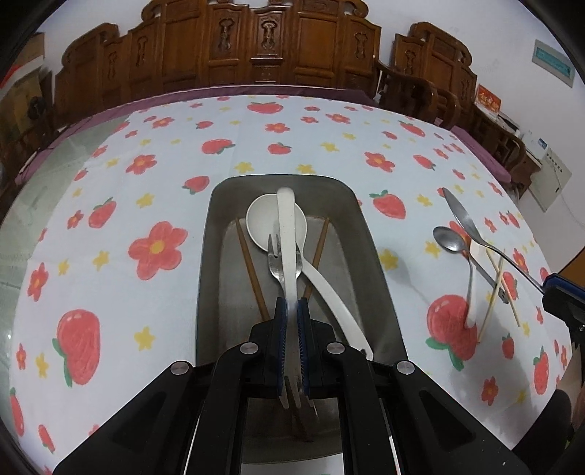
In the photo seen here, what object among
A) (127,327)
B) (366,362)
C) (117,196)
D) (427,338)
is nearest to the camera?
(366,362)

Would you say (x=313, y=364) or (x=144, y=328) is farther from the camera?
(x=144, y=328)

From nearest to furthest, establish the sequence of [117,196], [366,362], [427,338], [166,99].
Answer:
[366,362] < [427,338] < [117,196] < [166,99]

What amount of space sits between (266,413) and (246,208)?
180 millimetres

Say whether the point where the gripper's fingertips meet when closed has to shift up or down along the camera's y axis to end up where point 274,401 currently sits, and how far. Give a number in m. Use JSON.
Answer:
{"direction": "down", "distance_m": 0.076}

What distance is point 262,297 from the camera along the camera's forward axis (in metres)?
0.180

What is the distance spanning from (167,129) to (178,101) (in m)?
0.622

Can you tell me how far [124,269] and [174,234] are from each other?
0.066 metres

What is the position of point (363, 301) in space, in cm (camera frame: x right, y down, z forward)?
(5.9, 4.3, 17.5)

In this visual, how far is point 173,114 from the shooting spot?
39.4cm

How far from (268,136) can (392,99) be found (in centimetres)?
81.8

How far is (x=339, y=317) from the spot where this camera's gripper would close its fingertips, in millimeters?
45

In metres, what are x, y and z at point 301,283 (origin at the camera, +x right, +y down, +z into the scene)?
(0.008, 0.029, 0.188)

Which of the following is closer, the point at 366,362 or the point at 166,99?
the point at 366,362

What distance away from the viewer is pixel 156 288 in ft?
0.574

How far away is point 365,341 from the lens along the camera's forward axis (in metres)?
0.151

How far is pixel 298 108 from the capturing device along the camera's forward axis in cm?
43.4

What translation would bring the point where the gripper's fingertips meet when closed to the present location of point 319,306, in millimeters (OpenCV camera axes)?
(22, 13, 50)

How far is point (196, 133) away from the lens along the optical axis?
337 mm

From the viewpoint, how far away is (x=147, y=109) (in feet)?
1.405

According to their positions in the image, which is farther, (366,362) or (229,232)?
(229,232)

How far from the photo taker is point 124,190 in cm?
24.3

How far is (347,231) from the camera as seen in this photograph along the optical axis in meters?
0.203

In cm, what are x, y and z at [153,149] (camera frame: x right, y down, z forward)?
(-23.6, -16.8, 30.3)

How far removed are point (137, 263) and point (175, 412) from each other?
18.8 cm

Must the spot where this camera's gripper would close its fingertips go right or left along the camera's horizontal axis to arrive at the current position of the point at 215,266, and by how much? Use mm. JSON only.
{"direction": "left", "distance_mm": 62}

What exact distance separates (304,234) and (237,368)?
0.496 feet
